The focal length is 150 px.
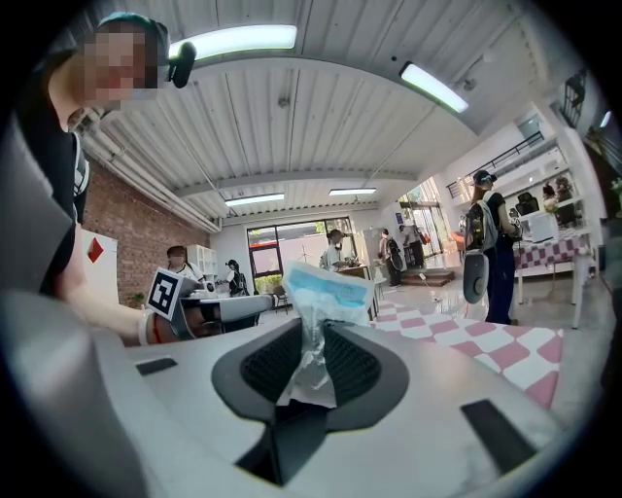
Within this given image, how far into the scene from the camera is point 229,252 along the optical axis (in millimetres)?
4003

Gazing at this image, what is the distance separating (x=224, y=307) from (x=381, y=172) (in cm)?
392.4

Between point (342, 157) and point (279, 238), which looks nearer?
point (342, 157)

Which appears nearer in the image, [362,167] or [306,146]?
[306,146]

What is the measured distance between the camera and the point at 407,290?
10.348ft

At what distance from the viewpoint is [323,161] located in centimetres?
260.5

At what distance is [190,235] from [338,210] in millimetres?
4219

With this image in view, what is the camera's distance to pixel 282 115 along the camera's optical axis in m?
1.49

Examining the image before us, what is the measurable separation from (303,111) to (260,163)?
1.18 metres

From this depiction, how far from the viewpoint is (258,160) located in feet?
7.33

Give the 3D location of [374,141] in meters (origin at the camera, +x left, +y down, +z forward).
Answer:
(-1.120, -1.824, 2.158)

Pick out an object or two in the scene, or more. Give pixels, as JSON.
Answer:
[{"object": "clear plastic packet", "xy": [314, 302]}]

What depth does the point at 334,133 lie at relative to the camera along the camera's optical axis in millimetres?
1939

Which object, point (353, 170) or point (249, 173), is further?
point (353, 170)

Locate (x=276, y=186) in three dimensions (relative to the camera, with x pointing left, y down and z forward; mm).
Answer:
(785, -1314, 3124)

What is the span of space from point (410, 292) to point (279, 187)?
12.841 ft

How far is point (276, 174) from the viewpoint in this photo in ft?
8.66

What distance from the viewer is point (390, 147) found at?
90.91 inches
